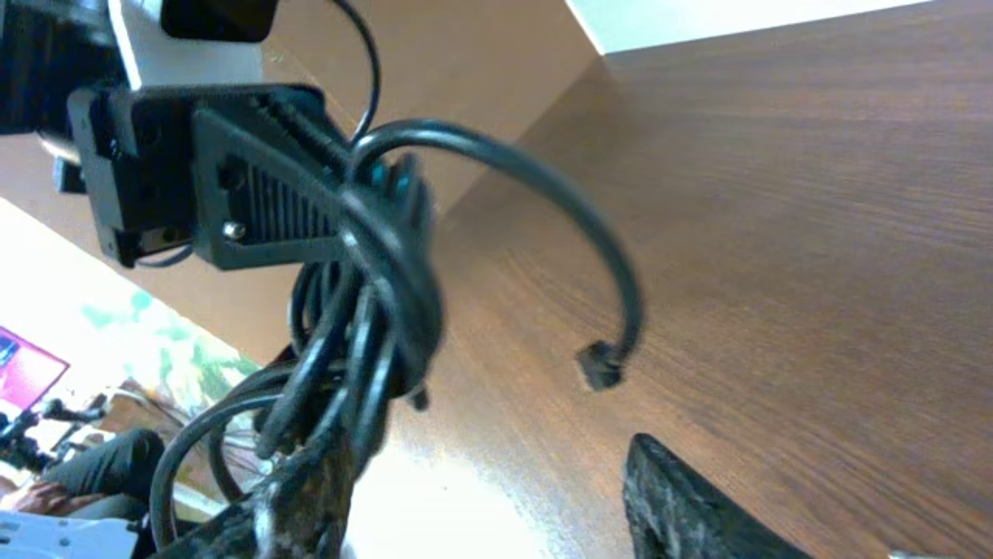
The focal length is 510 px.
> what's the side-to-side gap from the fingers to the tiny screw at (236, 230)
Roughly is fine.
10 cm left
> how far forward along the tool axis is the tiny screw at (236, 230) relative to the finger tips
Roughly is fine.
11 cm
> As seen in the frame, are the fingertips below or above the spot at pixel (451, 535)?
above
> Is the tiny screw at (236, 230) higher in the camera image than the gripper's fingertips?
yes
